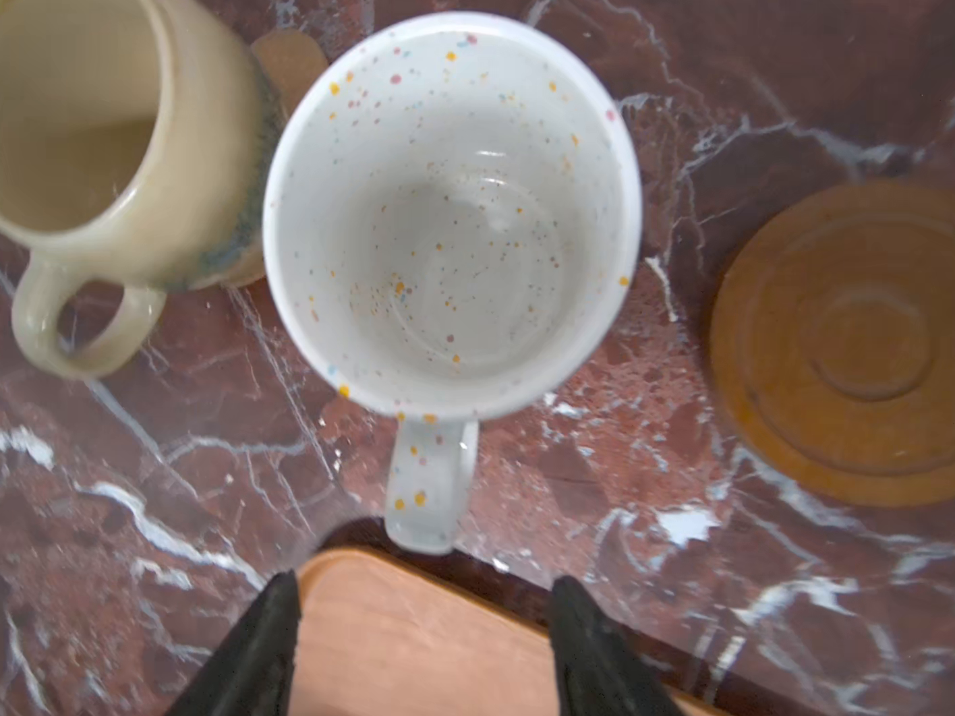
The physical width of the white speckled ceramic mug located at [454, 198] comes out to 8.9 cm.
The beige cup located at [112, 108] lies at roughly 19.4 cm from the camera.
